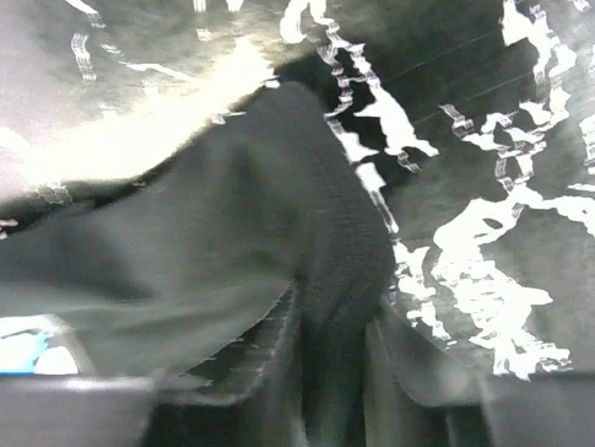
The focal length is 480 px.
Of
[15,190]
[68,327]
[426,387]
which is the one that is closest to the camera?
[426,387]

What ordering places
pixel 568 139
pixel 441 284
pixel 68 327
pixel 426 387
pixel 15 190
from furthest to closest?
pixel 68 327
pixel 15 190
pixel 441 284
pixel 568 139
pixel 426 387

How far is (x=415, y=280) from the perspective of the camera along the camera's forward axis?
15.1cm

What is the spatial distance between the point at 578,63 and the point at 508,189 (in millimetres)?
36

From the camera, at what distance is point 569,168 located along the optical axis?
0.120 m

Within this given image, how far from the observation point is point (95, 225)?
16.4cm

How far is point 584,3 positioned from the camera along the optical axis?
0.101 m

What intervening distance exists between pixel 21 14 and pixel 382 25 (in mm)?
97

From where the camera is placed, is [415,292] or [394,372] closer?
[394,372]

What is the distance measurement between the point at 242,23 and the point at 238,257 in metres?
0.070

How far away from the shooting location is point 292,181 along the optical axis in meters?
0.138

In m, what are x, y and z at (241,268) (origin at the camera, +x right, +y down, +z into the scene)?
(-0.018, 0.015, 0.158)

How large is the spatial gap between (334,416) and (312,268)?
44 mm

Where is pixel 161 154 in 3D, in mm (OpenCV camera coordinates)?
(-41, -21, 148)

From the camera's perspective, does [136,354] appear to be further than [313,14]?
Yes

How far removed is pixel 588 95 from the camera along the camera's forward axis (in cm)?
11.0

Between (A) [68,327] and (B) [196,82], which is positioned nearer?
(B) [196,82]

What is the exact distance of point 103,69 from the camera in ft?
0.453

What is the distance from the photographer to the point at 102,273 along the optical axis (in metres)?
0.169

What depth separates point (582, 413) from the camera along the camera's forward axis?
0.031 metres

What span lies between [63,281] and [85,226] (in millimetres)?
23

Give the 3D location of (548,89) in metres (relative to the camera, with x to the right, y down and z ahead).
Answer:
(0.061, -0.033, 0.112)

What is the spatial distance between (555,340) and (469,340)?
28 mm
